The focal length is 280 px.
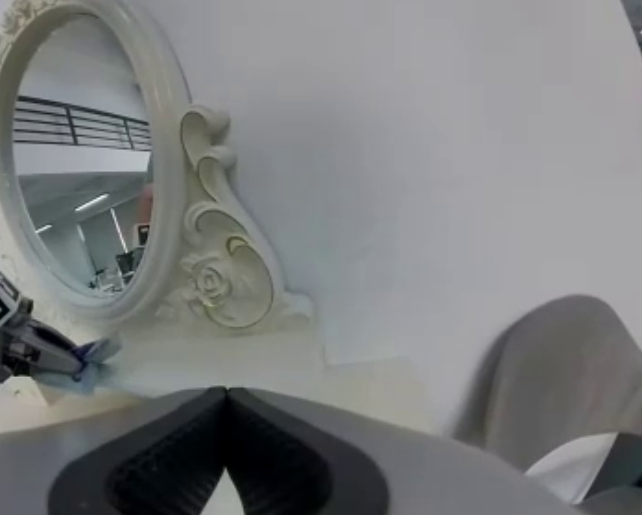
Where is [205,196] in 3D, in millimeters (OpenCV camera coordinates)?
(-147, -82, 338)

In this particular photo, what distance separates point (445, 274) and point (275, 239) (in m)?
0.235

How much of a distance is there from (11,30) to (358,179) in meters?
0.722

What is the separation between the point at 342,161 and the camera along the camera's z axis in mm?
346

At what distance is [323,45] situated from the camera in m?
0.300

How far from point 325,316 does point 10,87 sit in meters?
0.804

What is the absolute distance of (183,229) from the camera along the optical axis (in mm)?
346

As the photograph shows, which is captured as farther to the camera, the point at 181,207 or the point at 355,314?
the point at 355,314

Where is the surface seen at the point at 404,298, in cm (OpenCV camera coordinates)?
(11.7, 5.5, 40.0)

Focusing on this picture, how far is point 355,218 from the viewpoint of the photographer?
36.5cm

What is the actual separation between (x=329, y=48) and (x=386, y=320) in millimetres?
361

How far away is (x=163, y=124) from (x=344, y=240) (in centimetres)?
28.5

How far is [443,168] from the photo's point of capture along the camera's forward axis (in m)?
0.342

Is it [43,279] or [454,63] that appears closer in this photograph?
[454,63]

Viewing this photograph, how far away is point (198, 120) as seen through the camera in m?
0.303

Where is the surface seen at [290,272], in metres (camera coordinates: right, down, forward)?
(-0.042, 0.021, 0.395)

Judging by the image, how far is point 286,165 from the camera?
0.351 metres

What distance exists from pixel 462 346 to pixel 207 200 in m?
0.419

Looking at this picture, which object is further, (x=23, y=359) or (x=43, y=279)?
(x=43, y=279)

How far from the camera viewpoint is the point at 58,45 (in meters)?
0.296

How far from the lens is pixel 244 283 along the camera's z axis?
1.186 ft
